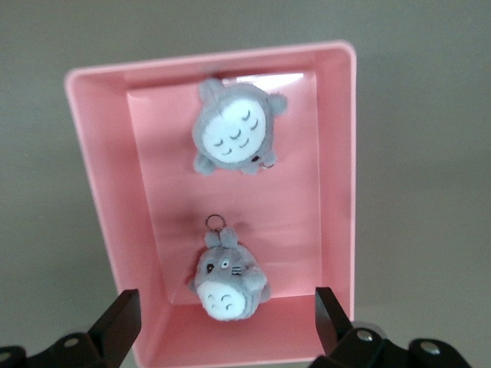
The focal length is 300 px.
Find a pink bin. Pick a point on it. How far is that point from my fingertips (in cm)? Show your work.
Where the fingertips would meet: at (227, 293), depth ~ 16.4 cm
Pink bin: at (290, 212), depth ~ 38.1 cm
Ahead = object depth - fingertip depth = 38.1 - 16.4 = 21.7 cm
Right of the fingertips ~ 6.6 cm
Down from the fingertips ~ -2.4 cm
Total distance = sqrt(ahead**2 + right**2 + down**2) = sqrt(21.7**2 + 6.6**2 + (-2.4)**2) = 22.8 cm
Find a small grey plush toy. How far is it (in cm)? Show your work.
Location: (232, 130)
Edges: (231, 169), (245, 83)
Apparent span = sqrt((245 - 231)**2 + (169 - 83)**2) = 87 px
True span ~ 8.6 cm
Distance from the camera = focal length * true span / apparent span = 300 * 8.6 / 87 = 29.7 cm
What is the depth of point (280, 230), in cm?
38.8
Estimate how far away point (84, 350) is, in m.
0.099
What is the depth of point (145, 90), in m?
0.339
